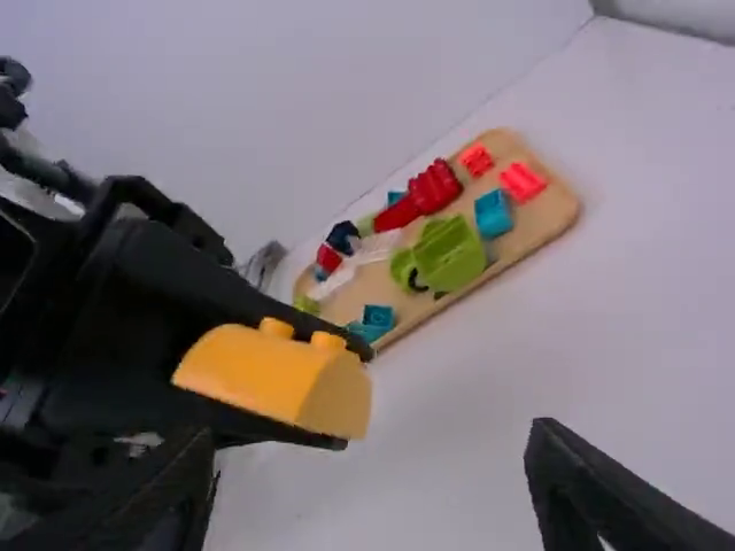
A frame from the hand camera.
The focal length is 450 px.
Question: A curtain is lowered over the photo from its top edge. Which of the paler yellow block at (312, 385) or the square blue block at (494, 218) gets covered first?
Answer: the square blue block

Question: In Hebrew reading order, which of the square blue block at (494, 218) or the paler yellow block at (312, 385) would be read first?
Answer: the square blue block

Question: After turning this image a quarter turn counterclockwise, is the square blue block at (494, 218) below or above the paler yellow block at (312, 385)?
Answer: above

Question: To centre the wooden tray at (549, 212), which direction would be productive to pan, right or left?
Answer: right

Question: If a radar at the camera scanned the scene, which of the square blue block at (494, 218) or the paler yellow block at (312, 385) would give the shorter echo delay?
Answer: the paler yellow block

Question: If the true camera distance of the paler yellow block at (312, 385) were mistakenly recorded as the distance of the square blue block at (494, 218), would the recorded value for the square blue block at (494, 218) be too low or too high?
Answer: too low

